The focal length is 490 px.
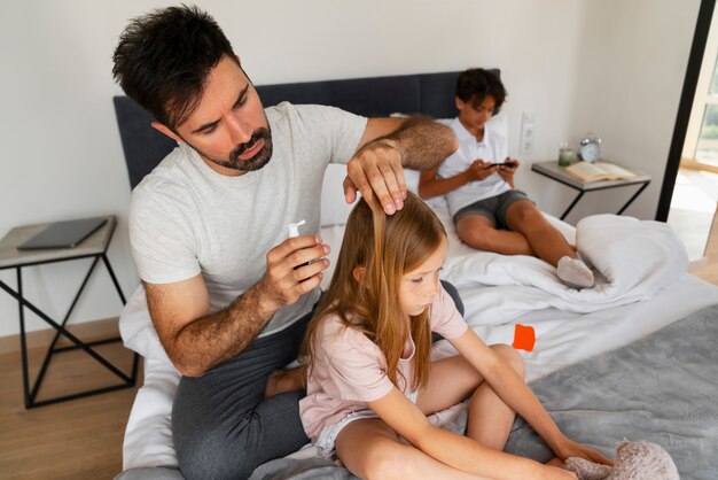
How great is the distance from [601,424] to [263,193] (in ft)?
2.94

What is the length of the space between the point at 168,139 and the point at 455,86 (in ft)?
4.20

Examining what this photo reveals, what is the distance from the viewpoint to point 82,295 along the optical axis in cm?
214

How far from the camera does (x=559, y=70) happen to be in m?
2.54

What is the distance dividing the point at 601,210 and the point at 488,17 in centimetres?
124

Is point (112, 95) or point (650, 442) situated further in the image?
point (112, 95)

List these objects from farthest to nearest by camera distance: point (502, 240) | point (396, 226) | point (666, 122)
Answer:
point (666, 122) → point (502, 240) → point (396, 226)

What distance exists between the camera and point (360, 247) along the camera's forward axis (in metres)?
0.97

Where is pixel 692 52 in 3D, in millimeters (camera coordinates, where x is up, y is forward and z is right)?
(816, 2150, 1451)

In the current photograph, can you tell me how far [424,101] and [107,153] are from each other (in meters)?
1.37

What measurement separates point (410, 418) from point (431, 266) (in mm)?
288

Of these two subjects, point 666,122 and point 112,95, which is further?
point 666,122

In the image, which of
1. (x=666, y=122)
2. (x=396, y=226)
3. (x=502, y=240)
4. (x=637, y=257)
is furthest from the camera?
(x=666, y=122)

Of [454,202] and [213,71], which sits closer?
[213,71]

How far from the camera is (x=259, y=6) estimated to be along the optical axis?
6.34 ft

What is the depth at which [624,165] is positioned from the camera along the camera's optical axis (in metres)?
2.58

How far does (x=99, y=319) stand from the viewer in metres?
2.20

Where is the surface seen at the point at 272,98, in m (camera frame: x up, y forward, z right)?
(0.58, 2.01, -0.35)

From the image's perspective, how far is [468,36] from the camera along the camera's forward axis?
2.30 m

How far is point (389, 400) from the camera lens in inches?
36.8

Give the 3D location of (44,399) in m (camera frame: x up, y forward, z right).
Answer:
(-0.61, 1.89, -1.20)

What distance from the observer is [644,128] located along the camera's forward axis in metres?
2.44

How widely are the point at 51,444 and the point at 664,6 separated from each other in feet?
10.00
